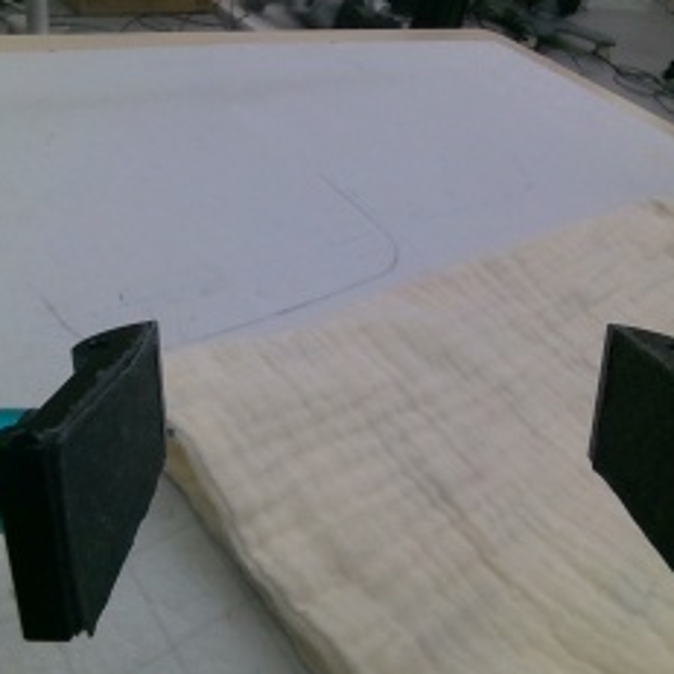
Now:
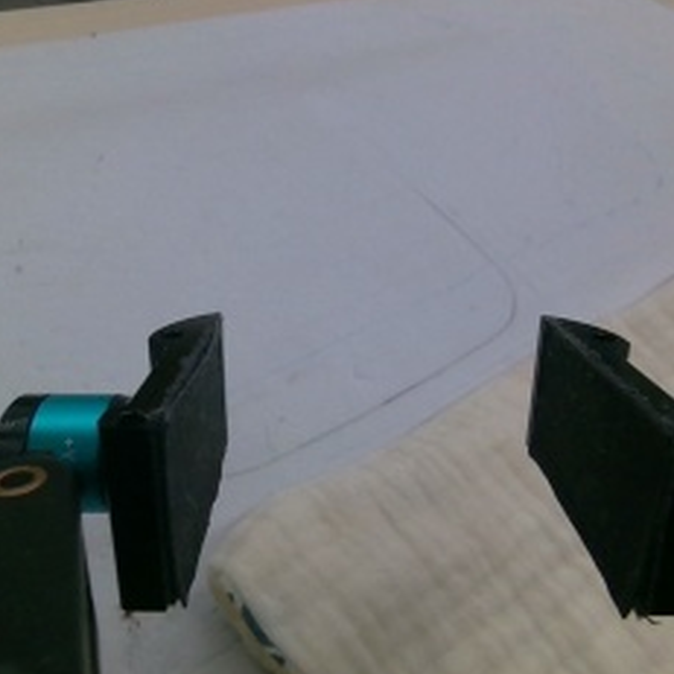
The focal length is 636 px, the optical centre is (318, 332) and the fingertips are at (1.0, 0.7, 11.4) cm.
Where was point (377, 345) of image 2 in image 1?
[277, 275]
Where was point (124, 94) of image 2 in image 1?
[76, 95]
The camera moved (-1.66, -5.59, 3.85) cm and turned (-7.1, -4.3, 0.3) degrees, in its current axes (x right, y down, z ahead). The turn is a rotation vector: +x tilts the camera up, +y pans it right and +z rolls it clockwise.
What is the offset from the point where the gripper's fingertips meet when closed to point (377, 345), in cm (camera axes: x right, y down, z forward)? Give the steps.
In image 1: (277, 275)
Lens distortion: small
With the camera's turn undone = (277, 275) rotated by (7.1, 4.3, -0.3) degrees = (324, 195)
Parallax in y = 195 - 345 = -150 px
Pixels from centre = 195 - 332 = -137 px
Depth = (focal length * move down - pixels from centre * move ahead) / parallax = (636 * (-5.59) - (-137) * 3.85) / (-150) = (-3555.24 - (-527.45)) / (-150) = -3027.79 / (-150) = 20.2 cm
Right of the camera = (x - centre x) * depth / focal length = (377 - 318) * 20.2 / 636 = 1.9 cm
Down from the camera = (y - centre y) * depth / focal length = (345 - 332) * 20.2 / 636 = 0.4 cm
From the fingertips = (right, down, depth) - fingertips = (1.9, 0.4, 20.2) - (1.0, 0.7, 11.4) = (0.9, -0.3, 8.8) cm
Would closing now pinch that exact spot? no
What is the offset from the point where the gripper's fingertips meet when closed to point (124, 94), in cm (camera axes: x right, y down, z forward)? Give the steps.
In image 1: (76, 95)
Lens distortion: small
With the camera's turn undone = (76, 95) rotated by (7.1, 4.3, -0.3) degrees = (116, 9)
Parallax in y = 9 - 94 = -85 px
Pixels from centre = 9 - 332 = -323 px
Depth = (focal length * move down - pixels from centre * move ahead) / parallax = (636 * (-5.59) - (-323) * 3.85) / (-85) = (-3555.24 - (-1243.55)) / (-85) = -2311.69 / (-85) = 27.2 cm
Right of the camera = (x - centre x) * depth / focal length = (124 - 318) * 27.2 / 636 = -8.3 cm
Down from the camera = (y - centre y) * depth / focal length = (94 - 332) * 27.2 / 636 = -10.2 cm
From the fingertips = (right, down, depth) - fingertips = (-8.3, -10.2, 27.2) - (1.0, 0.7, 11.4) = (-9.3, -10.9, 15.8) cm
Would closing now pinch that exact spot? no
